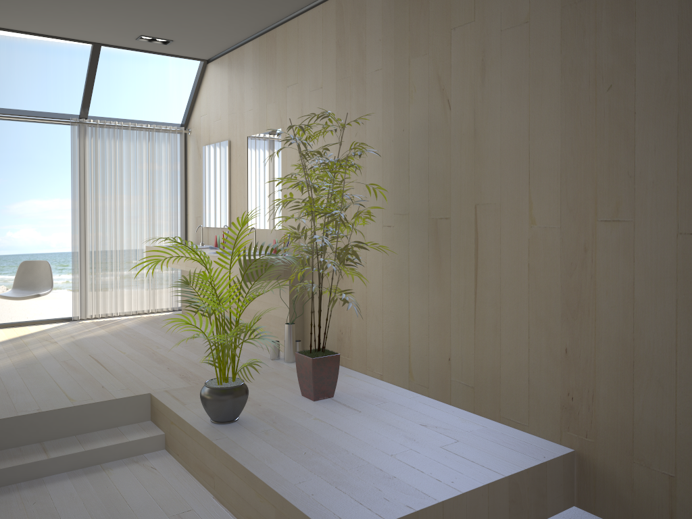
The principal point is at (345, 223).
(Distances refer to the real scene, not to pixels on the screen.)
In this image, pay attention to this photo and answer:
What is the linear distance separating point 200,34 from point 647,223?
4.29 m

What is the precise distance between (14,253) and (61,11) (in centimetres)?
1196

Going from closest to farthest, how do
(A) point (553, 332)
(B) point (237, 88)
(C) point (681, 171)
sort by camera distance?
(C) point (681, 171) < (A) point (553, 332) < (B) point (237, 88)

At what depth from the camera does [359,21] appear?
4.17 metres

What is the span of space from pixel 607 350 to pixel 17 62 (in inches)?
632

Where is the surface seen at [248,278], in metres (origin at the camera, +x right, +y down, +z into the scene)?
(-0.55, 0.31, 3.37)

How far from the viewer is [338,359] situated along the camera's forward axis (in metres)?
3.62

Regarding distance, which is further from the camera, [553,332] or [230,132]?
[230,132]

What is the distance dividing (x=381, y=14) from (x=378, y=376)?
2426 mm

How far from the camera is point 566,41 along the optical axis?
2.84 meters

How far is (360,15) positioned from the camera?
164 inches

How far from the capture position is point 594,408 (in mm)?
2741

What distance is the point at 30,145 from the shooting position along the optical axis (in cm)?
1505

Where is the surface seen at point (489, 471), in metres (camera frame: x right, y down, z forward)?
(0.62, 1.07, 2.59)

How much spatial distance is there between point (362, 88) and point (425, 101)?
0.66 m

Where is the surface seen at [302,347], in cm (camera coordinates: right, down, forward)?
(-35, 100, 482)

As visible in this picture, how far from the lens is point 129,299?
21.2 ft

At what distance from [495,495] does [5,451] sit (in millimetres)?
2592

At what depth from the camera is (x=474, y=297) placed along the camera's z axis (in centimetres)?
333

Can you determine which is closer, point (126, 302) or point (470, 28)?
point (470, 28)

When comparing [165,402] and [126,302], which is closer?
[165,402]

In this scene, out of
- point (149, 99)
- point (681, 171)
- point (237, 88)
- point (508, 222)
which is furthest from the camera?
point (149, 99)

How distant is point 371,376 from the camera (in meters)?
4.11
